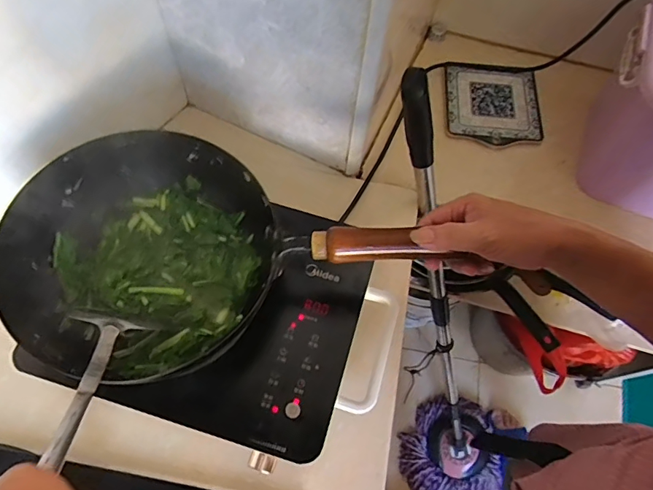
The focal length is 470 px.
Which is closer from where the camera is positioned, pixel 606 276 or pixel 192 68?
pixel 606 276

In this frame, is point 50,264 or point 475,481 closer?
point 50,264

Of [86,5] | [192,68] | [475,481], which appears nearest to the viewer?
[86,5]

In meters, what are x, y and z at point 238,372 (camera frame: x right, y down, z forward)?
(-0.093, 0.134, 0.496)

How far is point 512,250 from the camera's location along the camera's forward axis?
41.7cm

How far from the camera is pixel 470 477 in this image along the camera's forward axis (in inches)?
50.07

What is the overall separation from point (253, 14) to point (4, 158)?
0.32 m

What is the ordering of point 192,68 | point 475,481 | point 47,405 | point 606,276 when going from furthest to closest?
point 475,481 → point 192,68 → point 47,405 → point 606,276

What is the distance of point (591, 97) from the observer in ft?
2.45

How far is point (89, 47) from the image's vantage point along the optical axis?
1.695ft

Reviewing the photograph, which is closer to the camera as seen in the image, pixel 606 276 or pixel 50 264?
pixel 606 276

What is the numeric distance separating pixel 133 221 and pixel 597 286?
0.48 metres

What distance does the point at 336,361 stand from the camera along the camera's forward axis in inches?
20.20

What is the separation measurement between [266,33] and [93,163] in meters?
0.24

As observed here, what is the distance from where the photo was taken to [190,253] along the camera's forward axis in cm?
53.0

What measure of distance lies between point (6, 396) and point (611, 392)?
1451 mm

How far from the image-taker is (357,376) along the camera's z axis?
1.709 feet

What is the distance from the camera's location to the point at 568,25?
0.74m

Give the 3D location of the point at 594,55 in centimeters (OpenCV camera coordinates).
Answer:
(43.3, -30.5, 75.8)

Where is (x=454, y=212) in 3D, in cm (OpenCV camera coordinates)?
(12.2, -3.1, 45.1)

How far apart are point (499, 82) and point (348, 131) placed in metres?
0.32

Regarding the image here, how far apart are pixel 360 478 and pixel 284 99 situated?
1.497 ft

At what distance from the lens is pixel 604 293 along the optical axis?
421mm
